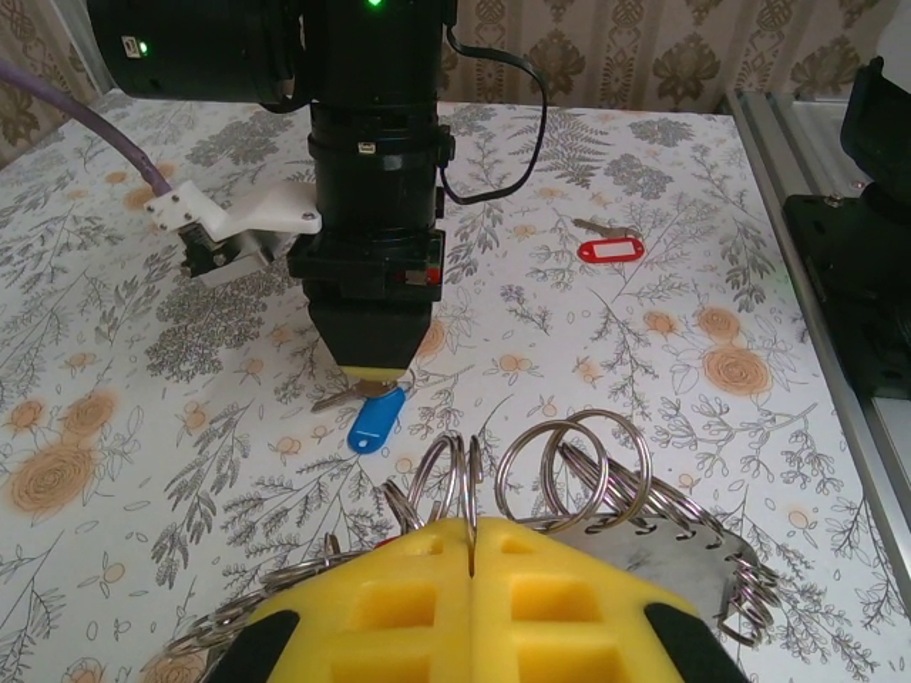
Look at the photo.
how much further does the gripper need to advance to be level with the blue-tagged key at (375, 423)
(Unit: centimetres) 19.2 centimetres
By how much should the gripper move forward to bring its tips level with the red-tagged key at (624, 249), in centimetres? 33.6 centimetres
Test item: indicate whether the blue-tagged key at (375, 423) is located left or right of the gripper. Left
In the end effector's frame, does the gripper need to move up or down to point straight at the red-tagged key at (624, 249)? Down
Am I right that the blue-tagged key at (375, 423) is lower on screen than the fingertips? No
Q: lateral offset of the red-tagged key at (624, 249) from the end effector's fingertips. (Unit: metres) 0.120 metres right
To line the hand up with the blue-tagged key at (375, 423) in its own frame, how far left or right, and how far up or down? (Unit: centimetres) 5.1 centimetres left, 10.6 centimetres down
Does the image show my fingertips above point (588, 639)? Yes
